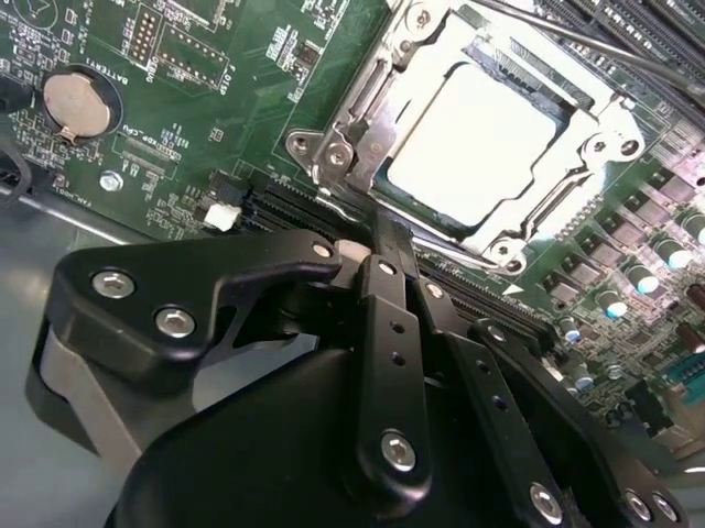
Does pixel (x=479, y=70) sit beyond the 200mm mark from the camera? no
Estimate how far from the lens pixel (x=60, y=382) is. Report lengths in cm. 7.4cm
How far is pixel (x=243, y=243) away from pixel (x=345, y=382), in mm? 41mm
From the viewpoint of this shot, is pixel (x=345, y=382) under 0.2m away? yes
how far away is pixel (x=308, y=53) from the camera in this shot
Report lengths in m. 0.133m
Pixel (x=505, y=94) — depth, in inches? 5.1in
